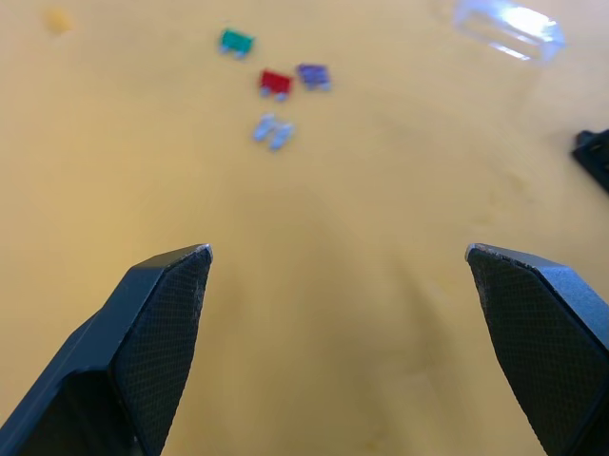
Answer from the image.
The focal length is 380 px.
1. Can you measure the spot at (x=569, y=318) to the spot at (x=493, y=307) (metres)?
about 0.023 metres
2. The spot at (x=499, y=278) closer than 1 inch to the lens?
no
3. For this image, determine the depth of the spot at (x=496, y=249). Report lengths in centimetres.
about 9.0 centimetres
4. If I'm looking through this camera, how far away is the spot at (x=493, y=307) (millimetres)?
about 88 millimetres
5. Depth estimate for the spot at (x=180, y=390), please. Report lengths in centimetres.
about 7.9 centimetres
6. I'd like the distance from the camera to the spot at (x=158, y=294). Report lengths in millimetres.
about 69 millimetres
